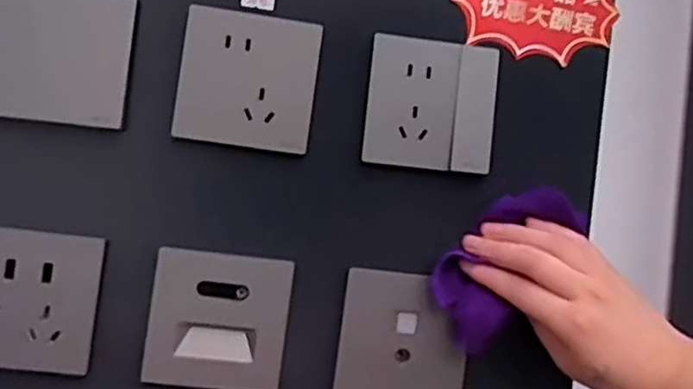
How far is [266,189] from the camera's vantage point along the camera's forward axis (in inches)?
17.81

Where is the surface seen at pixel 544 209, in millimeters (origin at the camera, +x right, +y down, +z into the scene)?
(131, 10, 450)

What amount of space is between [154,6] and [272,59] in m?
0.080

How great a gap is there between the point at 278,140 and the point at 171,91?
7.3cm

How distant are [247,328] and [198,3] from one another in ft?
0.688

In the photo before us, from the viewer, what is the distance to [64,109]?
0.438 m

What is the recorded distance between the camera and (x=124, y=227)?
0.450 meters

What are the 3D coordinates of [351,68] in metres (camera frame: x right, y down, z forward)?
(0.004, -0.082, 0.451)

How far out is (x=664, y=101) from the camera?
0.576m

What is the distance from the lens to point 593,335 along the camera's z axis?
1.340 ft

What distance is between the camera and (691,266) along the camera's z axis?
551 mm

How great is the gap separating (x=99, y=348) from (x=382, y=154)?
0.216m

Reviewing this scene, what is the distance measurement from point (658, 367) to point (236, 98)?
30.5 cm

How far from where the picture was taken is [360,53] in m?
0.451

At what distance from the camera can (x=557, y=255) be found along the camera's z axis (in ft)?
1.407

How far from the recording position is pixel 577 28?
0.465m

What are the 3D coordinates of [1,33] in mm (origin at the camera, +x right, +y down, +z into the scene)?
(-211, -99, 436)

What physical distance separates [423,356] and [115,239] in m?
0.212
